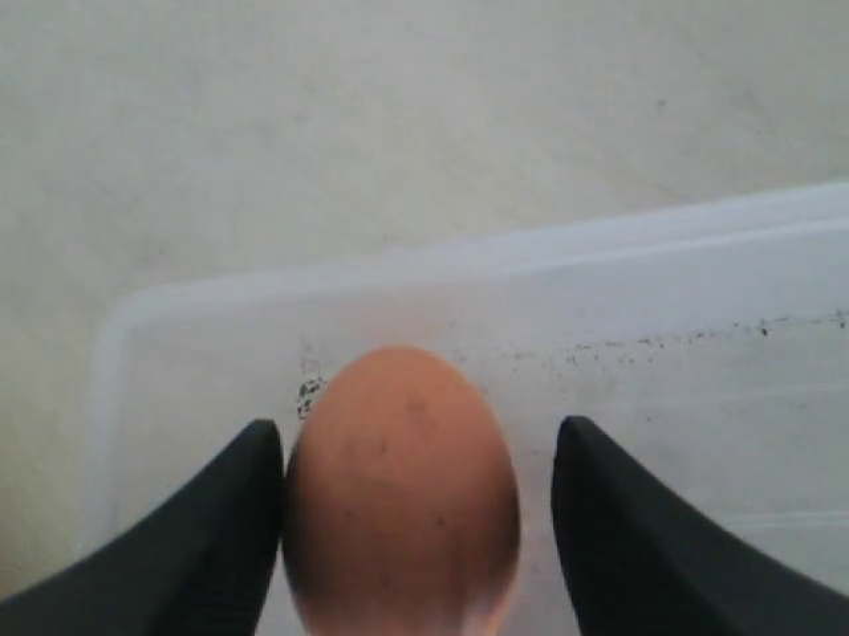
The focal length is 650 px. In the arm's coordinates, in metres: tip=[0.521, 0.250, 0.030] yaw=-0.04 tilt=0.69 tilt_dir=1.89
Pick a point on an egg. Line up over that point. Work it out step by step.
Egg: at (402, 524)
Spot straight below the gripper: (419, 463)
Error right in the image ≈ 0.004 m
Error up in the image ≈ -0.010 m
Image right, in the arm's axes = (cos(yaw), sin(yaw)) = (cos(-0.04), sin(-0.04)) = (0.999, -0.040)
Image up, in the arm's axes = (-sin(yaw), cos(yaw)) = (0.040, 0.999)
Move = error right × image right + error up × image up = 0.004 × (0.999, -0.040) + (-0.010) × (0.040, 0.999) = (0.004, -0.010) m
New position = tip + move = (0.521, 0.250) + (0.004, -0.010) = (0.525, 0.240) m
Length of the move = √(0.004² + (-0.010)²) = 0.011 m
Lined up before the move (within 0.02 m)? 0.011 < 0.02, so yes
